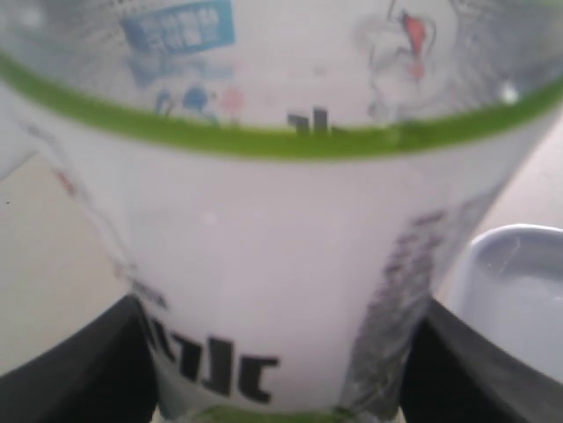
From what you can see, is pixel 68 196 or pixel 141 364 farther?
pixel 68 196

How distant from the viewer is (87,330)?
0.285 ft

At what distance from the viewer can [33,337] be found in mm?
221

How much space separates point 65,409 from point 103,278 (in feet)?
0.642

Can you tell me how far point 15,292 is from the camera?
24.9cm

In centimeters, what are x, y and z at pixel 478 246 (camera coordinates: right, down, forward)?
(8.3, 2.3, 18.3)

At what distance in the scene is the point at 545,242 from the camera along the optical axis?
7.30 inches

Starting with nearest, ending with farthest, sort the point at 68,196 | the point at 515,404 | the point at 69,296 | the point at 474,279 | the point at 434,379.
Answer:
1. the point at 515,404
2. the point at 434,379
3. the point at 474,279
4. the point at 69,296
5. the point at 68,196

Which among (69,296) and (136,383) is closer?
(136,383)

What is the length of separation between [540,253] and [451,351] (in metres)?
0.128

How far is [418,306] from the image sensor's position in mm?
99

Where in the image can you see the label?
(281, 221)

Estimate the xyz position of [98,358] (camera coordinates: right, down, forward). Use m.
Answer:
(-0.031, 0.029, 0.076)

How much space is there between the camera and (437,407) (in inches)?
3.38

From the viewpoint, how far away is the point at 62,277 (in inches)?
9.87

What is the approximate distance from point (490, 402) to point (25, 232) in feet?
0.996

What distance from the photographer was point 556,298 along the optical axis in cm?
17.3
